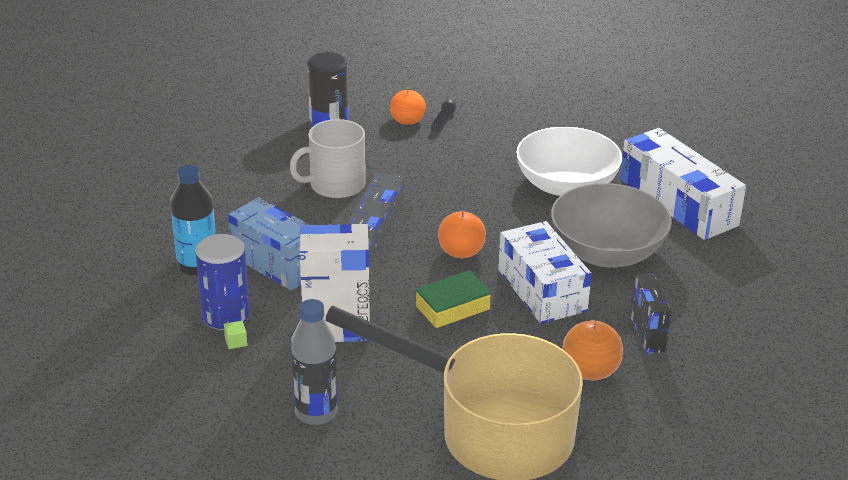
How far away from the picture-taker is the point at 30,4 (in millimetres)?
2732

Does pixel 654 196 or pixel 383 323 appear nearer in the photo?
pixel 383 323

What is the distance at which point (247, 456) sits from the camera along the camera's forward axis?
1.718 metres

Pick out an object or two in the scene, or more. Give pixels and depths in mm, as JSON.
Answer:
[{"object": "box", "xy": [650, 313], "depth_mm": 1852}]

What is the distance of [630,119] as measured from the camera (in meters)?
2.397

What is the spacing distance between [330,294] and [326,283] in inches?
0.76

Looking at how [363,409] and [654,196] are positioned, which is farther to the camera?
[654,196]

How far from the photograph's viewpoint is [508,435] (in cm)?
164.3

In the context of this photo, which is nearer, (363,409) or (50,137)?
(363,409)

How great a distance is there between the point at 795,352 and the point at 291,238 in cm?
71.6

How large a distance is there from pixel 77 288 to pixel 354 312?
1.383 ft

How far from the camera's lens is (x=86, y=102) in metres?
2.422

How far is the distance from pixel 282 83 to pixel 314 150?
1.210ft

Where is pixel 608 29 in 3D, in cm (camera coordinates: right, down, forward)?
(35.6, -40.6, 267.4)

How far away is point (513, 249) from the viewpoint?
1.967 meters

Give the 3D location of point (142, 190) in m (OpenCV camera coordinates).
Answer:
(-0.446, -0.078, 2.199)

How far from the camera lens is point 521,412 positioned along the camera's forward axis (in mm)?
1783

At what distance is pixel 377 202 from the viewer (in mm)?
2113
